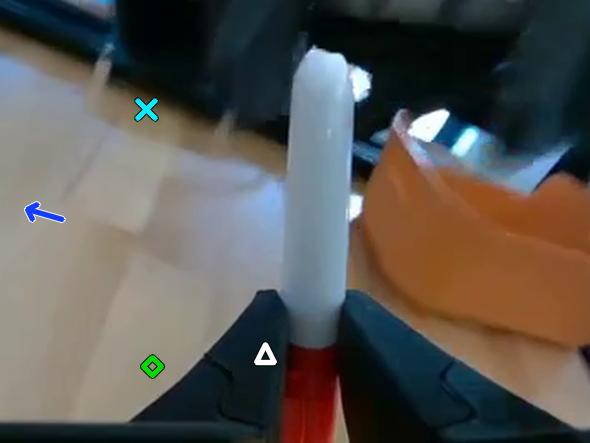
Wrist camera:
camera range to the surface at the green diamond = 232mm
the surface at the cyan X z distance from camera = 421mm
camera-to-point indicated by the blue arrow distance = 272mm
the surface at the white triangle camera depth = 75mm
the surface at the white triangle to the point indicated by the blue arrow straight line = 240mm
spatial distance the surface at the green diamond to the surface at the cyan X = 249mm
